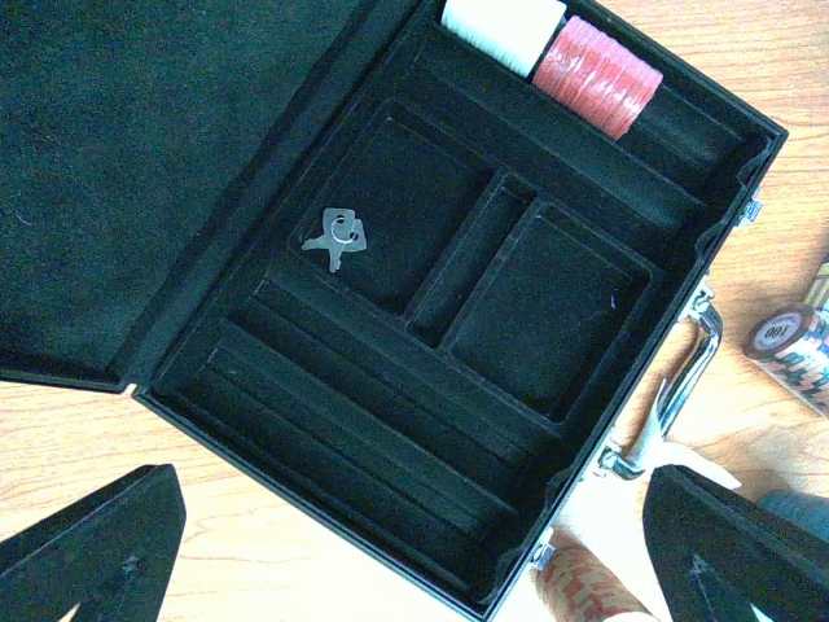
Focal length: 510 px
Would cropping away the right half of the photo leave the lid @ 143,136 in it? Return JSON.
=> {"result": "yes"}
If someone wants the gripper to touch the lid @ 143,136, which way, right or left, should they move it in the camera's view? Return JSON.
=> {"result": "left"}
